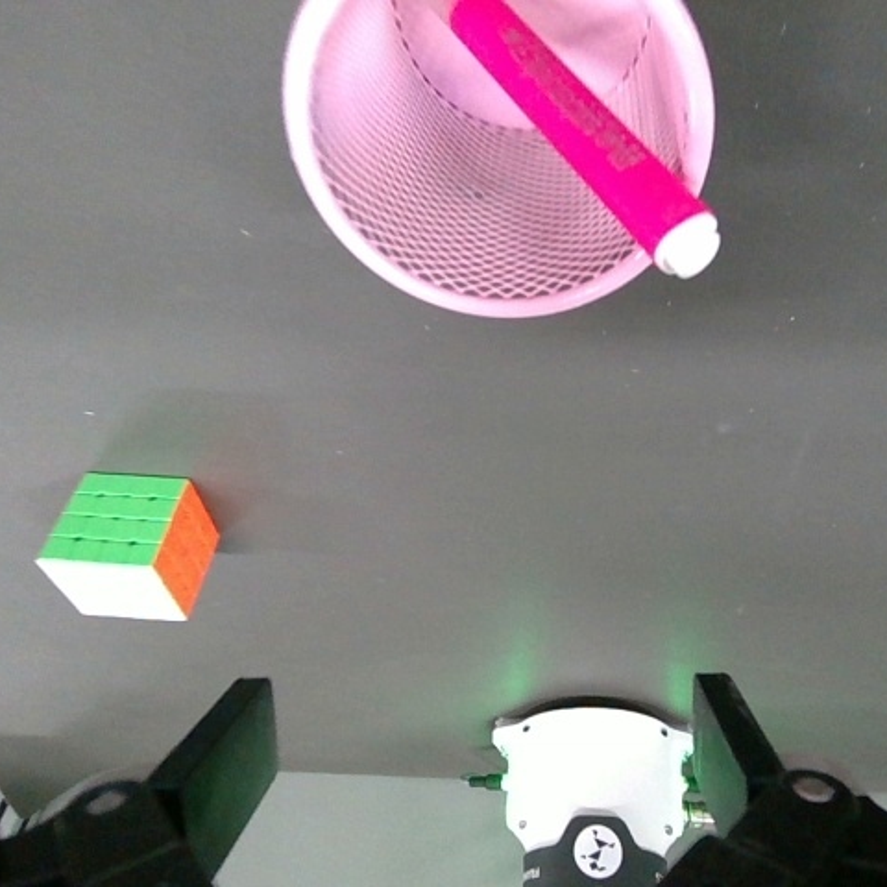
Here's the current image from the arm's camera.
The depth at the marker is 16 centimeters.
Judging by the wrist camera, the tool tip reaches alignment with the marker by moving up.
I need to move sideways to line up with the marker, and the move is 2 centimeters to the right.
